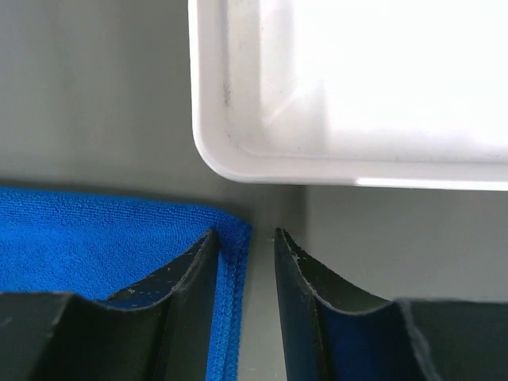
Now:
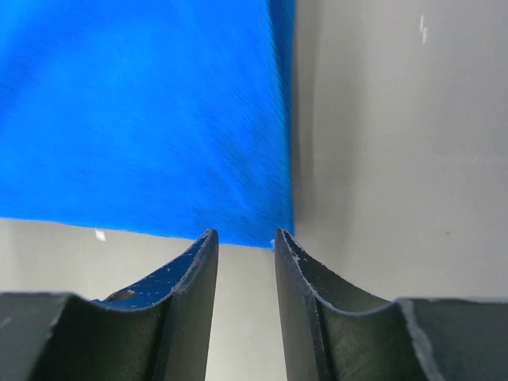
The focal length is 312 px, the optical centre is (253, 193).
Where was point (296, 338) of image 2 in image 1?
on the gripper
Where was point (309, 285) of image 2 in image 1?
on the gripper
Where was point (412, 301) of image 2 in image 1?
on the gripper
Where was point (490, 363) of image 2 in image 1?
on the gripper
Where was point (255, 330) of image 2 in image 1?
out of view
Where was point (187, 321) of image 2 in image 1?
on the gripper
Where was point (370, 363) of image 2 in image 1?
on the gripper
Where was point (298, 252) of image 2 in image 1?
on the gripper
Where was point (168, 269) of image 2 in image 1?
on the gripper
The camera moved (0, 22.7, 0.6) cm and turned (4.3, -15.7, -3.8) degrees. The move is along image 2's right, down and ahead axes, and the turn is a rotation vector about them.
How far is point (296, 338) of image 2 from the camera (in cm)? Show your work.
Same point in image 1: it moves with the camera, so can't triangulate
Depth ≈ 8.3 cm
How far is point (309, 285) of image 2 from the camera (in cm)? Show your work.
Same point in image 1: it moves with the camera, so can't triangulate
Depth ≈ 8.2 cm
